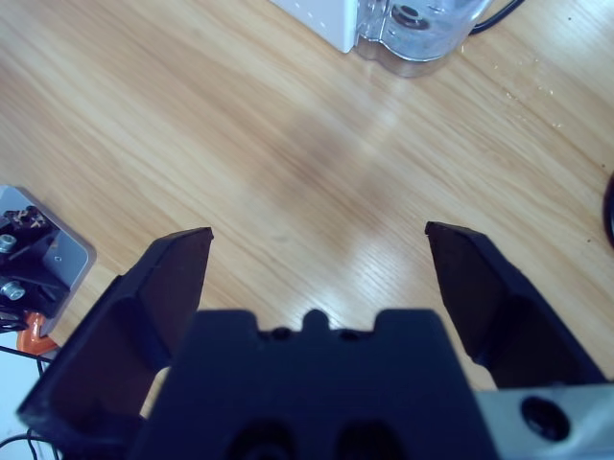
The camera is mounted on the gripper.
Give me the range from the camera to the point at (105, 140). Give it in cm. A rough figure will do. approx. 25 centimetres
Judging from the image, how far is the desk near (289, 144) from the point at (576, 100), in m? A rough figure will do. approx. 0.23 metres
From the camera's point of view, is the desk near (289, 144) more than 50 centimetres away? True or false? false
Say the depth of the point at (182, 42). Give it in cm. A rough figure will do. approx. 24 centimetres
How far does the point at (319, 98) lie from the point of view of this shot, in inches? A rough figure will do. approx. 9 inches
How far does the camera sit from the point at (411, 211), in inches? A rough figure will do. approx. 9 inches
